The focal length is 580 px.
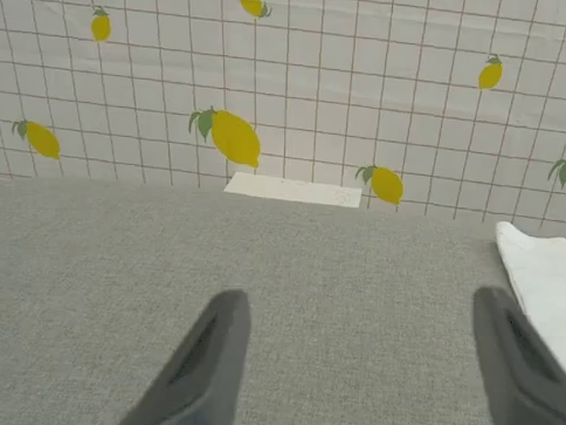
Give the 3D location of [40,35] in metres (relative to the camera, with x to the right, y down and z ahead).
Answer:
(-0.382, -0.277, 0.971)

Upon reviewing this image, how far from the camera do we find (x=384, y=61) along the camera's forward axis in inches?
34.64

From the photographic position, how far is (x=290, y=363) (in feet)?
0.964

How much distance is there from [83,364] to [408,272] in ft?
0.668

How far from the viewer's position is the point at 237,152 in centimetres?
100.2

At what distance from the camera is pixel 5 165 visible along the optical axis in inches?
43.48

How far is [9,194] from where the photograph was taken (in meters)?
0.471

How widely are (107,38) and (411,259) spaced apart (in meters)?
0.732

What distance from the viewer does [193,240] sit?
40.5 centimetres

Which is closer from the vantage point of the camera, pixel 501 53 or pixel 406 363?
pixel 406 363

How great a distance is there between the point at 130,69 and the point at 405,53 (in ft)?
1.432

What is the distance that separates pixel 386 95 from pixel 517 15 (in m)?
0.216

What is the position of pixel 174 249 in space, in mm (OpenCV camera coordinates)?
(-73, 26, 396)

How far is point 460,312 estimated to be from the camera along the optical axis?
1.092 ft

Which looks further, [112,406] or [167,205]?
[167,205]

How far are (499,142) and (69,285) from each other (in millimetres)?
734

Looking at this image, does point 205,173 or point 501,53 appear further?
point 205,173

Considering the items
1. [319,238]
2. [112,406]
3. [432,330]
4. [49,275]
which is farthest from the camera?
[319,238]

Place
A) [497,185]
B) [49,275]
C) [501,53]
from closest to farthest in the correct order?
[49,275] → [501,53] → [497,185]

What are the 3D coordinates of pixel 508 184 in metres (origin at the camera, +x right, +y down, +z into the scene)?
(0.369, -0.048, 0.928)

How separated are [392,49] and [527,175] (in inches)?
11.75

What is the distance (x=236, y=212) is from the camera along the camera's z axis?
44.7cm

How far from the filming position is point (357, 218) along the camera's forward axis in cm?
44.9
